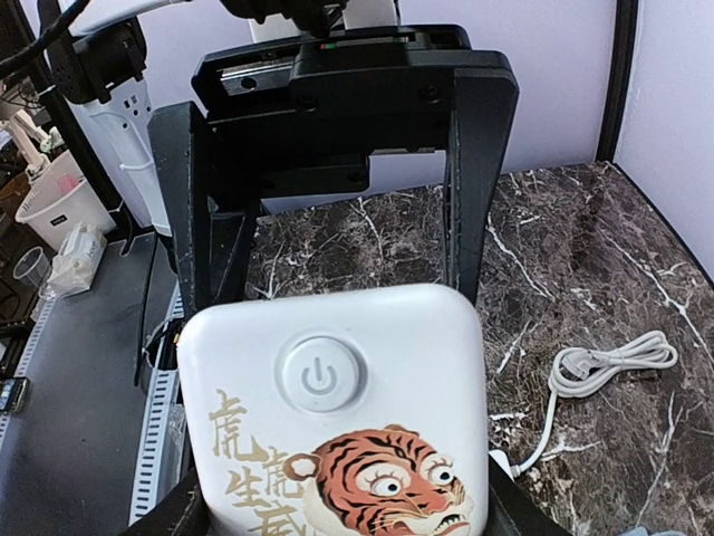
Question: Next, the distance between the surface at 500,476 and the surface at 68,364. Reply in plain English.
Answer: 69.2 cm

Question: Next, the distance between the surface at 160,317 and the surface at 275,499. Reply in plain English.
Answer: 57.1 cm

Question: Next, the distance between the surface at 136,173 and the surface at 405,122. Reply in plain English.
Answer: 37.3 cm

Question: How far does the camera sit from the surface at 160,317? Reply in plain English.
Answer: It's about 55.6 cm away.

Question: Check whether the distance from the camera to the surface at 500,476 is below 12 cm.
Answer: Yes

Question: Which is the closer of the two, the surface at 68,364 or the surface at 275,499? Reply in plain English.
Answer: The surface at 275,499 is closest.

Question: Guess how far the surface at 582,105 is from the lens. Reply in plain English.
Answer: Around 59.0 cm.

